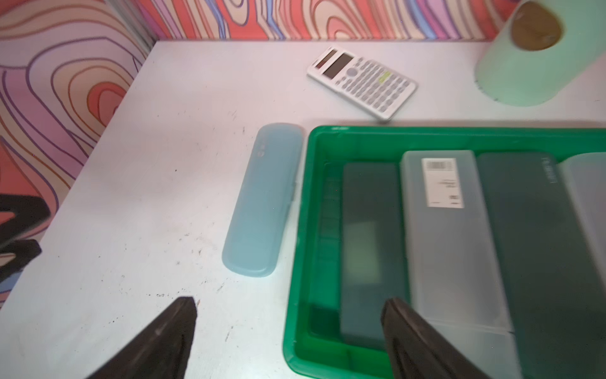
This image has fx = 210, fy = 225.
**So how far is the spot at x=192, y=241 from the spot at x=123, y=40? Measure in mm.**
522 millimeters or so.

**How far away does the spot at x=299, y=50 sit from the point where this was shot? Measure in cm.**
Somewhere near 43.9 centimeters.

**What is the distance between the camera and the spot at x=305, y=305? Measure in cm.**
About 24.5 centimeters.

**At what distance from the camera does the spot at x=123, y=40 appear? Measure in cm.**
Roughly 51.2 centimeters.

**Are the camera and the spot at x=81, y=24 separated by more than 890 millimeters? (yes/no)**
No.

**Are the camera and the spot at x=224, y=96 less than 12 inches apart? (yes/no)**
No.

